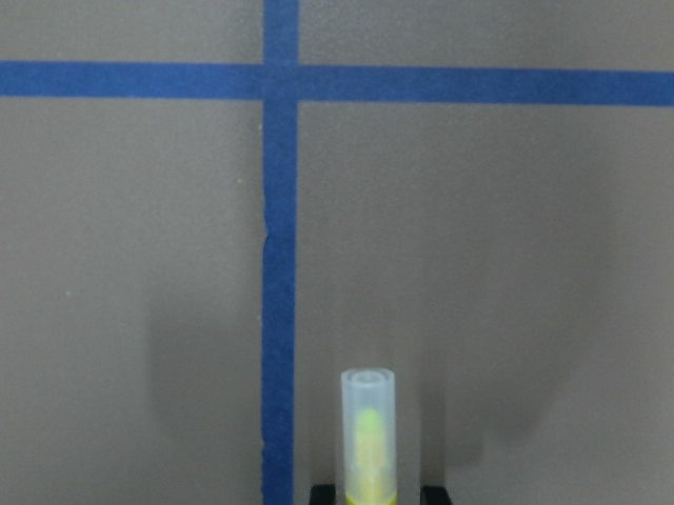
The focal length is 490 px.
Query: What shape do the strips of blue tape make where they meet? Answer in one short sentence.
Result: The strips of tape make a cross.
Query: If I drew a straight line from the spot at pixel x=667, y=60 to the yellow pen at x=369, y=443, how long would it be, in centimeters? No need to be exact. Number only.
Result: 14
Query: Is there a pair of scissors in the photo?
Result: No, there are no scissors in the photo.
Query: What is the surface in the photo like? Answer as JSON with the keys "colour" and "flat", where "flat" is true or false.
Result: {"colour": "grey", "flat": true}
